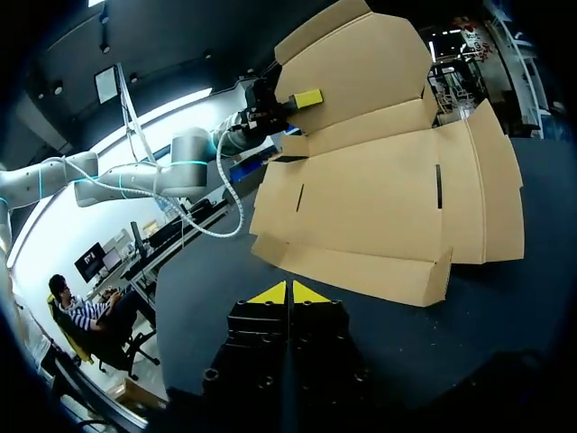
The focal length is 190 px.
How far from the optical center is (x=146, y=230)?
95.59 inches

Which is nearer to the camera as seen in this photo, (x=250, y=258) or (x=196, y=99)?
(x=250, y=258)

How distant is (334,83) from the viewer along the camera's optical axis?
0.205m

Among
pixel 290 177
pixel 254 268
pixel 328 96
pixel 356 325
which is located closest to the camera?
pixel 356 325

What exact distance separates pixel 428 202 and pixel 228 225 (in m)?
0.536

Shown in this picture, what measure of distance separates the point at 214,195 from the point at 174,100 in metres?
1.797

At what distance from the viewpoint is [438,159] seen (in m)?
0.134

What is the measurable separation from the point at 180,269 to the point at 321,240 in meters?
0.385

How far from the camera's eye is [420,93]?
136 mm

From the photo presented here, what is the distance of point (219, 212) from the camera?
4.364 feet

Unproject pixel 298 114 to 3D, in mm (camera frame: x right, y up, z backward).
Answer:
(14, 169, -281)

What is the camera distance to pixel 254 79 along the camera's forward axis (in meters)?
3.257

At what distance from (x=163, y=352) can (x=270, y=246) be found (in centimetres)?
22.4

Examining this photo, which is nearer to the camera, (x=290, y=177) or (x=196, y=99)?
(x=290, y=177)

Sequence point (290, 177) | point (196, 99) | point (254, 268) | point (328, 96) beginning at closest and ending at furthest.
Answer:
point (328, 96) < point (254, 268) < point (290, 177) < point (196, 99)

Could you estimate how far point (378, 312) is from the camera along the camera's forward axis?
125 millimetres

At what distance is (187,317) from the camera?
8.81 inches

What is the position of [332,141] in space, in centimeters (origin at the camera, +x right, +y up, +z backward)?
(6.1, 11.0, -25.7)

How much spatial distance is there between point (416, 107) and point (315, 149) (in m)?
0.168

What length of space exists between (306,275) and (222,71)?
4341 millimetres

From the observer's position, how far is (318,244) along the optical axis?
235mm

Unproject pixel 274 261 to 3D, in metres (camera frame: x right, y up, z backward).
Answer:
(-0.022, -0.062, -0.259)
